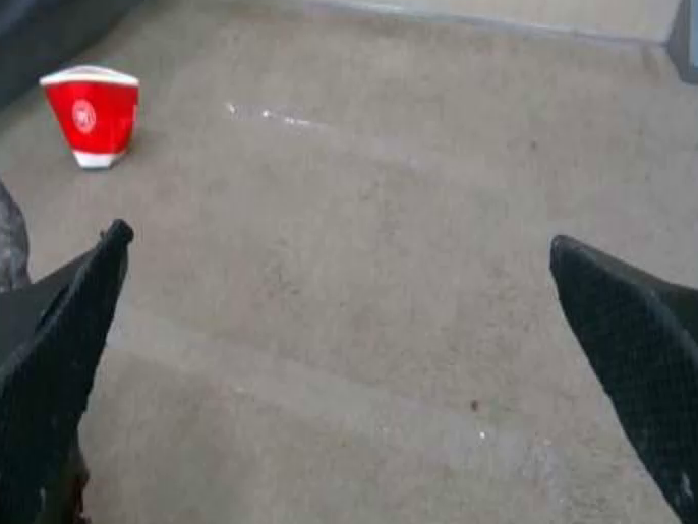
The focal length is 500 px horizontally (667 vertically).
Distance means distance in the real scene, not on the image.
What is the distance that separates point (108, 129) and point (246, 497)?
522 millimetres

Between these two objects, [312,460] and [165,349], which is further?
[165,349]

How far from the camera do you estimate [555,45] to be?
3.630ft

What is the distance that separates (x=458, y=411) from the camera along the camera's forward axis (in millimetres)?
519

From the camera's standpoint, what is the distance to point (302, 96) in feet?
3.055

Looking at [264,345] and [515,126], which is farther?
[515,126]

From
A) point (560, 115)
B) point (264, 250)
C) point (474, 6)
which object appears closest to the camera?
point (264, 250)

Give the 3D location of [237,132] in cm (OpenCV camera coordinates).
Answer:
(-19.3, -16.7, 84.6)

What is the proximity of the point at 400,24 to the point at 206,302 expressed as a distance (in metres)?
0.776

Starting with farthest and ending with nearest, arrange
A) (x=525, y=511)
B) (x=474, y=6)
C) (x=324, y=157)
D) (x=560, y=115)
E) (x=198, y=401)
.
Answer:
(x=474, y=6) > (x=560, y=115) > (x=324, y=157) > (x=198, y=401) > (x=525, y=511)

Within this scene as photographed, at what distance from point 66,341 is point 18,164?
0.851 meters

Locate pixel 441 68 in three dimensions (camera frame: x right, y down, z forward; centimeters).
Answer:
(18.4, -29.3, 102.2)

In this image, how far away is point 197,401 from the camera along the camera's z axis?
51.0 centimetres

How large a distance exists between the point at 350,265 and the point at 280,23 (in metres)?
0.665

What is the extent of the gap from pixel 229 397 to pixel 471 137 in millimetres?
547

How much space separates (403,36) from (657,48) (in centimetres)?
53.5

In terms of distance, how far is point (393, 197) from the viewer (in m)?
0.744

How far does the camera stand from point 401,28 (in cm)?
114.3

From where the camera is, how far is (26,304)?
8.4 cm

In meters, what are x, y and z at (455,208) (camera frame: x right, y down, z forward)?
(0.152, -0.058, 0.735)

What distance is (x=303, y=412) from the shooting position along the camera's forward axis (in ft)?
1.666

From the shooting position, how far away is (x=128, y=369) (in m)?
0.532
